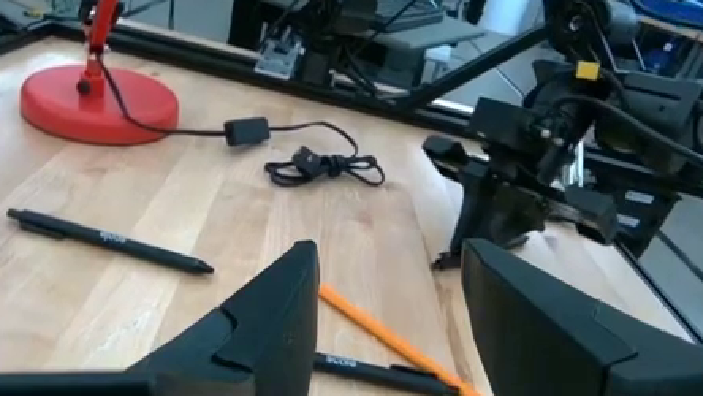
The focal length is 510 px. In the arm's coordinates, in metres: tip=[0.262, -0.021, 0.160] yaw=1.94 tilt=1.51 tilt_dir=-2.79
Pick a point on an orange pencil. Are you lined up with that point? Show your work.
Orange pencil: pixel (357, 314)
Spot straight below the gripper: below the picture
Gap right in the picture ~ 0.047 m
Gap up in the picture ~ 0.191 m
Picture right, in the arm's axes = (cos(yaw), sin(yaw)) = (cos(1.94), sin(1.94)) = (-0.361, 0.933)
Picture up, in the arm's axes = (-sin(yaw), cos(yaw)) = (-0.933, -0.361)
Move = gap right * picture right + gap up * picture up = 0.047 * (-0.361, 0.933) + 0.191 * (-0.933, -0.361) = (-0.195, -0.025) m
Goal = tip + move = (0.262, -0.021) + (-0.195, -0.025) = (0.067, -0.046) m
Length of the move = sqrt((-0.195)**2 + (-0.025)**2) = 0.197 m
Lined up (within 0.02 m)? 0.197 >= 0.02, so no
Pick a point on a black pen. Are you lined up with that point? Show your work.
Black pen: pixel (40, 224)
Spot straight below the gripper: below the picture
Gap right in the picture ~ -0.179 m
Gap up in the picture ~ 0.211 m
Picture right, in the arm's axes = (cos(yaw), sin(yaw)) = (cos(1.94), sin(1.94)) = (-0.361, 0.933)
Picture up, in the arm's axes = (-sin(yaw), cos(yaw)) = (-0.933, -0.361)
Move = gap right * picture right + gap up * picture up = -0.179 * (-0.361, 0.933) + 0.211 * (-0.933, -0.361) = (-0.132, -0.243) m
Goal = tip + move = (0.262, -0.021) + (-0.132, -0.243) = (0.130, -0.264) m
Length of the move = sqrt((-0.132)**2 + (-0.243)**2) = 0.277 m
Lined up (within 0.02 m)? 0.277 >= 0.02, so no
